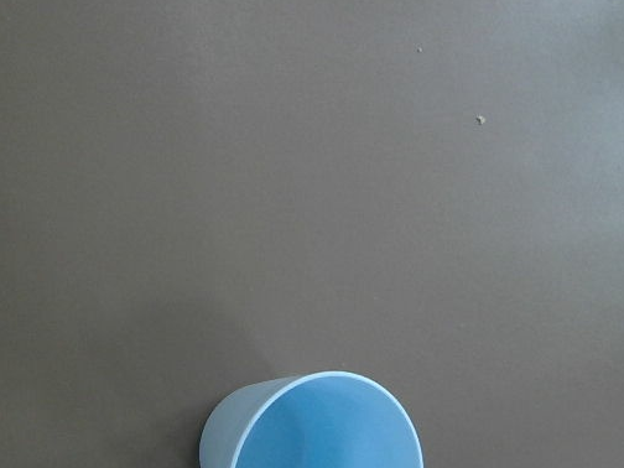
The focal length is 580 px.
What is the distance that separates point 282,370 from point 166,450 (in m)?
0.065

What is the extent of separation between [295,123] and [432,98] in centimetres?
9.6

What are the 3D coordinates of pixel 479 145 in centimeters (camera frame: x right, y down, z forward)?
(10.6, -5.6, 36.4)

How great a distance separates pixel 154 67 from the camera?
0.933ft

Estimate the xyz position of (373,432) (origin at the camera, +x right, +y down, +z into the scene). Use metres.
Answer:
(0.025, 0.080, 0.231)

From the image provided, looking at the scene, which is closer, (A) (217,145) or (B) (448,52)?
(A) (217,145)

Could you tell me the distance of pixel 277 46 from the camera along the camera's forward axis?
31.5cm

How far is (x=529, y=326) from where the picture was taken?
0.355 meters

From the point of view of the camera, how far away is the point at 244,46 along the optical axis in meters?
0.307

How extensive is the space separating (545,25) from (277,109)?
0.224 m

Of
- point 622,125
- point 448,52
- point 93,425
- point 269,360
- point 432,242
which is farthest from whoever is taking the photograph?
point 622,125

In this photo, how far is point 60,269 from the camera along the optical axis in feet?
0.822

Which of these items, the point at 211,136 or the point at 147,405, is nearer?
the point at 147,405

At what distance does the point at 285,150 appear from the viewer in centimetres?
30.7

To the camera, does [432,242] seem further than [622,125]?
No

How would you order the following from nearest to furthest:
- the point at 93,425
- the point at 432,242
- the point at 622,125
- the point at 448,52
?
the point at 93,425 → the point at 432,242 → the point at 448,52 → the point at 622,125

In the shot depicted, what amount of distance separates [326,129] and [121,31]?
0.114 m

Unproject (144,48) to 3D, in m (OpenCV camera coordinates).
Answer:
(-0.082, -0.091, 0.284)

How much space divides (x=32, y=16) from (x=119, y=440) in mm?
194

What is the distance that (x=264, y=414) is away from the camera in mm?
273

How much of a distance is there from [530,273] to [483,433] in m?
0.105

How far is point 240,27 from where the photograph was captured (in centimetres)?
30.8

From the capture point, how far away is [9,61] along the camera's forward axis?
257 millimetres
